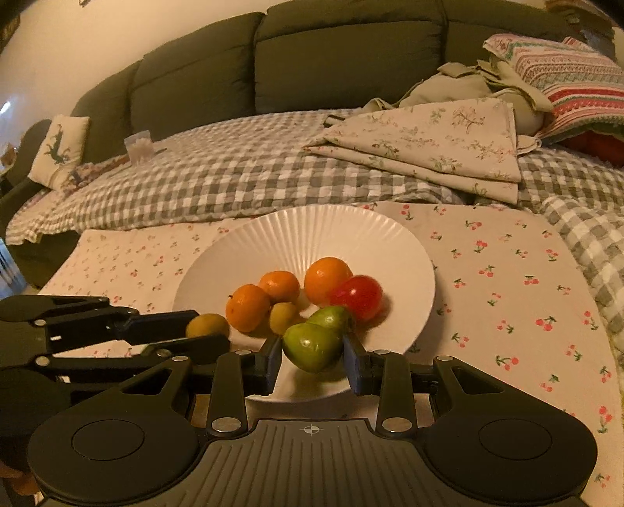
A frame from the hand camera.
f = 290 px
Estimate the true distance between the small yellow-green fruit at (284, 316) and the white ribbed plate at (312, 230). Measure in m. No need to be exact.
0.11 metres
Work out how far the green fruit at (312, 347) is from the camera's viewpoint. Measure in m. No need to be exact.
0.13 metres
What is the Euclidean distance between the red fruit at (357, 296) and the cherry-print cloth at (507, 273), in m? No need to be exact.
0.15 metres
What distance separates the green fruit at (312, 347) from the surface at (518, 101), in m? No need to be exact.
0.50 metres
